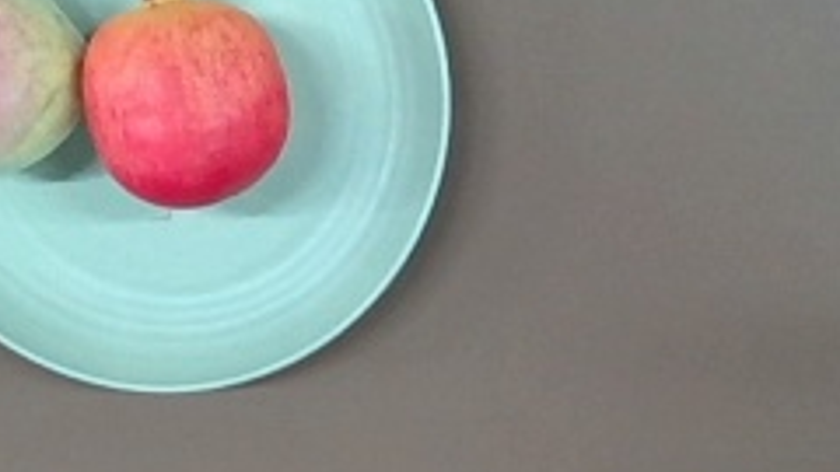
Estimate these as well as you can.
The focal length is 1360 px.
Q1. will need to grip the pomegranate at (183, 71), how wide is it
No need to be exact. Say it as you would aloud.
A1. three inches

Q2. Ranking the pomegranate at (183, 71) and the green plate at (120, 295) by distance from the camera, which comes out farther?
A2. the green plate

